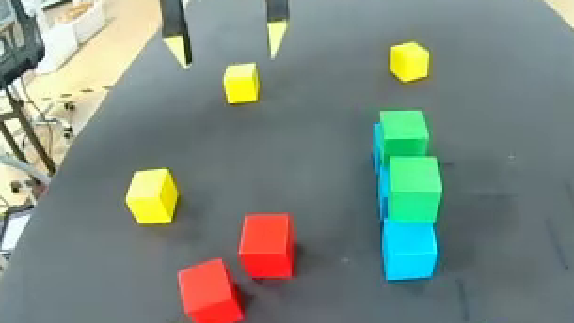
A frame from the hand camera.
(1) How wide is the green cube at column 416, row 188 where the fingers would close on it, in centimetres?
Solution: 3.1 cm
